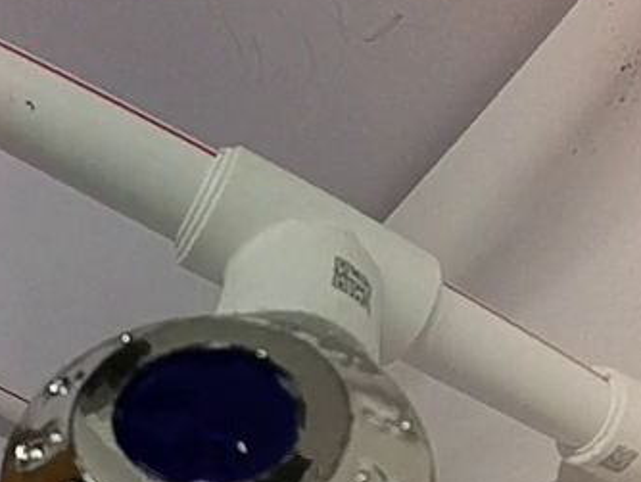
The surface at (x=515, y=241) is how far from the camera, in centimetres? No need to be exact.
41 cm, roughly.

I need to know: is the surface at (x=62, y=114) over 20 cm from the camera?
no

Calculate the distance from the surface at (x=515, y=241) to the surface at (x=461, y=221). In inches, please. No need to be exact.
Approximately 4 in.

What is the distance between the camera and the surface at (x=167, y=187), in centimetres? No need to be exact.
Approximately 15 cm.

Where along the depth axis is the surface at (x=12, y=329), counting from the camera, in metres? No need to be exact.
Somewhere near 0.56 m.

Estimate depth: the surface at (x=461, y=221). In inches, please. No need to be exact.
Maybe 20 in.

